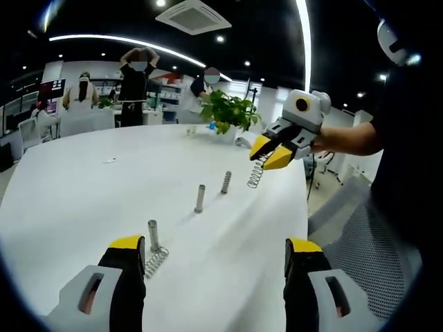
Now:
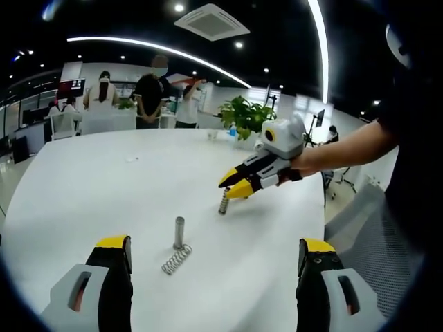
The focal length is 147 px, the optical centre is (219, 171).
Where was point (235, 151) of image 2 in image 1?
[215, 145]
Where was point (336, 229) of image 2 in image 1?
[321, 222]
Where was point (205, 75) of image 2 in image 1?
[186, 69]
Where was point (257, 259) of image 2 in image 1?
[236, 258]
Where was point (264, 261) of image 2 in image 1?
[245, 260]
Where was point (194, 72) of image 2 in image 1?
[175, 67]
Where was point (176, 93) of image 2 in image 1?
[156, 88]
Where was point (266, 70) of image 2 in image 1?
[247, 63]
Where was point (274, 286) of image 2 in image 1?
[256, 285]
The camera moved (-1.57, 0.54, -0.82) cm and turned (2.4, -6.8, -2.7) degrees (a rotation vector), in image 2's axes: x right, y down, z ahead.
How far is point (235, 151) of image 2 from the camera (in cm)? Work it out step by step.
Match in image 1: (215, 145)
Lens distortion: small
Corrected for the turn = (215, 145) rotated by (-2.4, 6.8, 2.7) degrees = (234, 151)
Parallax in x = 234 - 235 = -1 px, too small to triangulate
Depth ≈ 82.9 cm
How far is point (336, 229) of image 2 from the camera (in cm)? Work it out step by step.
Match in image 1: (321, 222)
Lens distortion: too large to triangulate
Depth ≈ 26.0 cm
